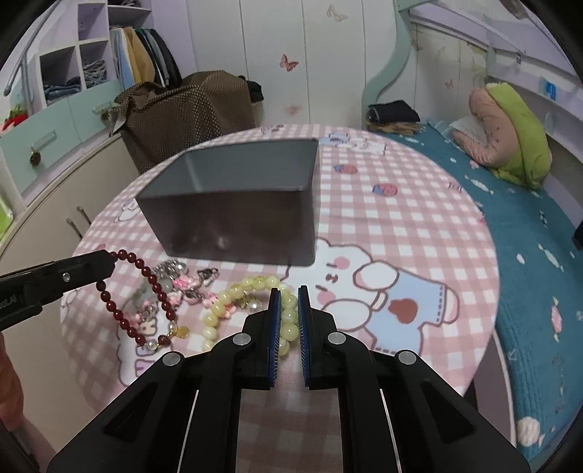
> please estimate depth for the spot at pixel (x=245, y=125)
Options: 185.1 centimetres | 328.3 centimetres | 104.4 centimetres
104.4 centimetres
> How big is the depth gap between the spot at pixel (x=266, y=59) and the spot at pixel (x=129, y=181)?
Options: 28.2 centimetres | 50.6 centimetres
28.2 centimetres
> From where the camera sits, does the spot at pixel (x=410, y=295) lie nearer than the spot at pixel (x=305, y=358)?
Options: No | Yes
No
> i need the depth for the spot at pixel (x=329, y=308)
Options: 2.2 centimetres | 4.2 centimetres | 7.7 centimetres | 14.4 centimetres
14.4 centimetres
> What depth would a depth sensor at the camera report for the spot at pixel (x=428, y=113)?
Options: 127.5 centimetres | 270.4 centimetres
127.5 centimetres
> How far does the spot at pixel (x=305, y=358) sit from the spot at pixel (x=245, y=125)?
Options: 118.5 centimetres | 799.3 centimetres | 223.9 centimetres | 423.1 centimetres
118.5 centimetres
